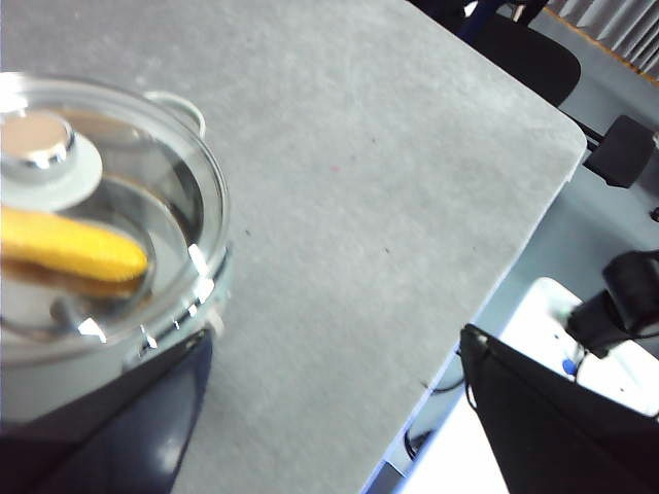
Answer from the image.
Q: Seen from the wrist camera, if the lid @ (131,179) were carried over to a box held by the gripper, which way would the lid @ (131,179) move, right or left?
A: right
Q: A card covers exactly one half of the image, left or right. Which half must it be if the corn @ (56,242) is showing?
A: right
